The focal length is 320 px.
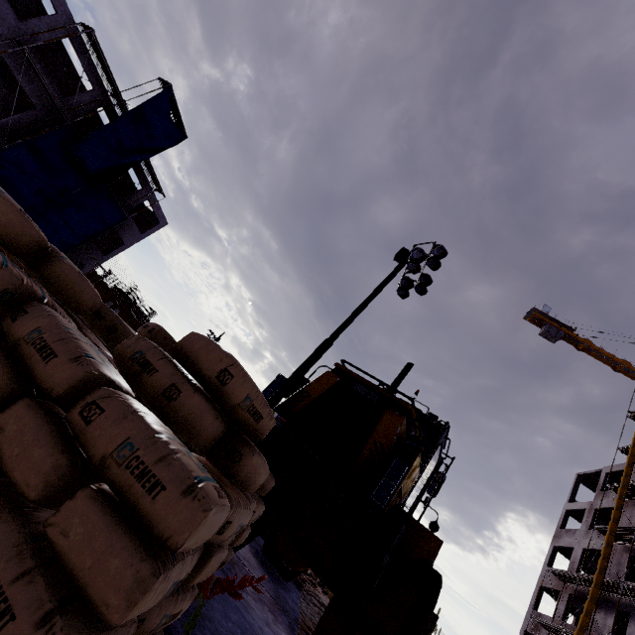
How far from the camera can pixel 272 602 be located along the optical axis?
5.48 metres

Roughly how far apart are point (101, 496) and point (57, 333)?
70cm

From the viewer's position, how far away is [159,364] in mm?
1401

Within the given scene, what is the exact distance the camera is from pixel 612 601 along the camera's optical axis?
22969 millimetres

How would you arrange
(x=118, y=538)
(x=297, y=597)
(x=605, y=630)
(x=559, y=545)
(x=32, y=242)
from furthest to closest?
1. (x=559, y=545)
2. (x=605, y=630)
3. (x=297, y=597)
4. (x=32, y=242)
5. (x=118, y=538)

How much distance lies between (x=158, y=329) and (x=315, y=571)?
390 centimetres

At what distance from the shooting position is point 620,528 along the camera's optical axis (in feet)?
78.6

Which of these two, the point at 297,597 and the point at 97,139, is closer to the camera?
the point at 297,597

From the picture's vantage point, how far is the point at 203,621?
122 inches

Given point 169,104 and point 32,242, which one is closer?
point 32,242

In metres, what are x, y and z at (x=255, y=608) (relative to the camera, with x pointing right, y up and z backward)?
(-0.89, -4.18, -4.56)

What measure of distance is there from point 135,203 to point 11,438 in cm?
3438

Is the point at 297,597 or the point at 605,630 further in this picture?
the point at 605,630

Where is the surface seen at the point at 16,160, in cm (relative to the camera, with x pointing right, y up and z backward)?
(-1906, 995, -2009)

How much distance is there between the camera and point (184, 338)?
1.59 m

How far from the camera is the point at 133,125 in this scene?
78.2 feet

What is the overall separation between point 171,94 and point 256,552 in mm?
31329

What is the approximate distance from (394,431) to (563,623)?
3666cm

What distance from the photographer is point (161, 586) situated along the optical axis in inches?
35.9

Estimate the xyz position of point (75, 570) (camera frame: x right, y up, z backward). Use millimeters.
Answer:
(-648, -677, -852)

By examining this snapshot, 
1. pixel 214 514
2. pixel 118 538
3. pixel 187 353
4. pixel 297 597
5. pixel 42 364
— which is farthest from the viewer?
pixel 297 597

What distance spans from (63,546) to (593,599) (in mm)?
33847

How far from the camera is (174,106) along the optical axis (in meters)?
26.4
